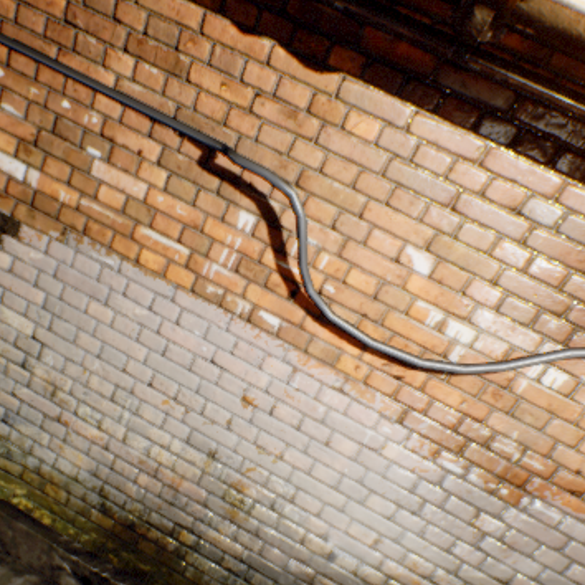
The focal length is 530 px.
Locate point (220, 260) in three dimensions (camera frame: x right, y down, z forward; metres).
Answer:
(-0.36, -0.14, 2.54)

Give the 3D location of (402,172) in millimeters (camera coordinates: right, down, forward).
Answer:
(427, -471, 2339)

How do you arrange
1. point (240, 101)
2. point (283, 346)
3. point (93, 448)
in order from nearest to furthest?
point (240, 101) → point (283, 346) → point (93, 448)

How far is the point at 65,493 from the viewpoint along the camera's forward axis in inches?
109

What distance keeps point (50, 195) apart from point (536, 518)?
2804 mm

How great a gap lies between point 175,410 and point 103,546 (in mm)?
985

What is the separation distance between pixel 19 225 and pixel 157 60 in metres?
1.07

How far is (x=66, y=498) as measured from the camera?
2.78 m

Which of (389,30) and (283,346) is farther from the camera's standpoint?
(283,346)

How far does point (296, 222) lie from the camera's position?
7.37 feet

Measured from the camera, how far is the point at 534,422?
8.06ft

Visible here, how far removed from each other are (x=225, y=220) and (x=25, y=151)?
1077 millimetres

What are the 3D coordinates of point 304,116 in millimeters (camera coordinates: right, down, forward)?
(29, -713, 2353)

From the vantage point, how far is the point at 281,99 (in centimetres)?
235

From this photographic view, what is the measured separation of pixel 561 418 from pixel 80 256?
2.38 meters

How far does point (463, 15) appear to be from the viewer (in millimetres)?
1505

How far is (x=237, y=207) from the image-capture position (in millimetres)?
2490

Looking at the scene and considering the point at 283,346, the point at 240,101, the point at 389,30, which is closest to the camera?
the point at 389,30

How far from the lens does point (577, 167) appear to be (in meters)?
2.20

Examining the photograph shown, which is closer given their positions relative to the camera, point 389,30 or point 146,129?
point 389,30

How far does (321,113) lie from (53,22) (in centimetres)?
129

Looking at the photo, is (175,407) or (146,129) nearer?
(146,129)

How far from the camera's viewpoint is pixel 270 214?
8.11ft
